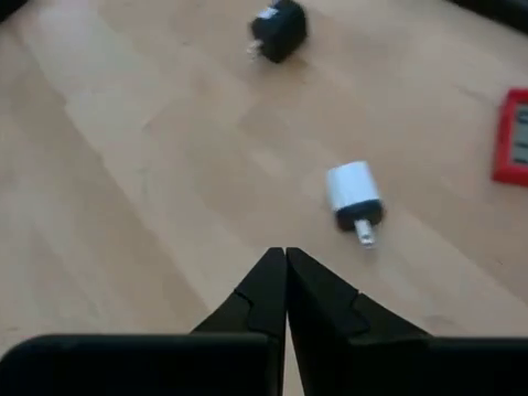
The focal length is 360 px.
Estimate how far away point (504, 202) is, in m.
0.22
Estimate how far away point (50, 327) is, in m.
0.26
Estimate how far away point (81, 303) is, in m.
0.26
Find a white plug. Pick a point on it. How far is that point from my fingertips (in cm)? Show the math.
Where the fingertips would meet: pixel (283, 263), depth ≈ 10.9 cm
White plug: pixel (355, 202), depth ≈ 21.1 cm
Ahead = object depth - fingertip depth = 21.1 - 10.9 = 10.2 cm
Right of the fingertips ≈ 5.2 cm
Down from the fingertips ≈ -1.8 cm
Total distance = √(ahead² + right² + down²) = √(10.2² + 5.2² + (-1.8)²) = 11.6 cm
